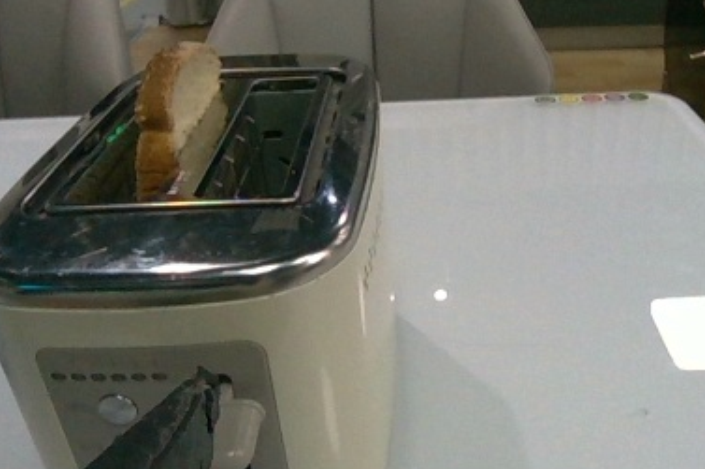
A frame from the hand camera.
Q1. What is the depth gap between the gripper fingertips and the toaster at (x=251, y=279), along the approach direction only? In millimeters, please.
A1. 136

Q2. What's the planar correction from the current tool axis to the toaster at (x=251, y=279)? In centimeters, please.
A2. 7.1 to the left, 7.9 down

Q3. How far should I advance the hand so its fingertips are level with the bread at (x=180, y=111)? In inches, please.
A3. 9.5

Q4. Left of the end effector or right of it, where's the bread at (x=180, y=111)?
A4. left

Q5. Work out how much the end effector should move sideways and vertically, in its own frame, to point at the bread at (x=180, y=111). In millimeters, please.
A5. 123 to the left, 59 down

